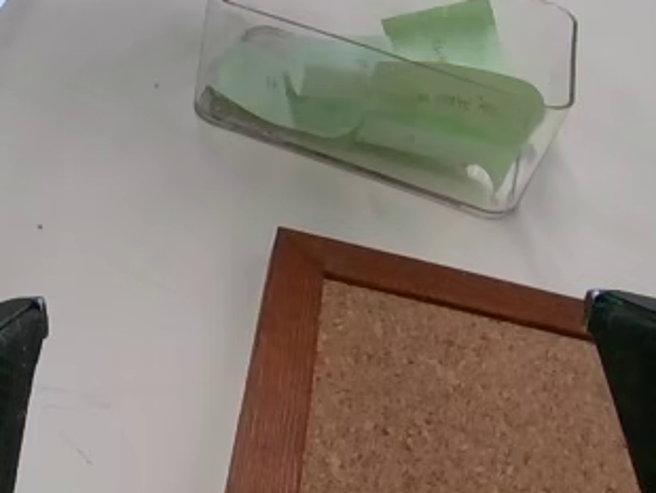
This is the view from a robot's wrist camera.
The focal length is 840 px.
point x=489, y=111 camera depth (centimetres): 32
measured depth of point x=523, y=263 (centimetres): 32
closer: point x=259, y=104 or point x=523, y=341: point x=523, y=341
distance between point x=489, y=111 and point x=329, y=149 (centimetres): 6
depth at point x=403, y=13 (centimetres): 38
